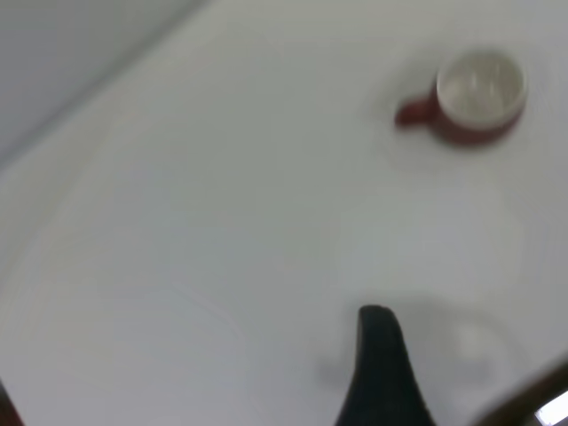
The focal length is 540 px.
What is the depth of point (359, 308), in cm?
58.5
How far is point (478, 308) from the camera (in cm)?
55.9
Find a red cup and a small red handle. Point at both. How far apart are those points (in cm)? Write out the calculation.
Red cup: pixel (476, 101), depth ~ 51.8 cm
Small red handle: pixel (421, 111), depth ~ 55.9 cm
Gap across the image ~ 4.2 cm
Depth gap = 55.9 - 51.8 = 4.1 cm
Total distance = sqrt(gap across the image**2 + depth gap**2) = sqrt(4.2**2 + 4.1**2) = 5.9 cm
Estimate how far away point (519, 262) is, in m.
0.56
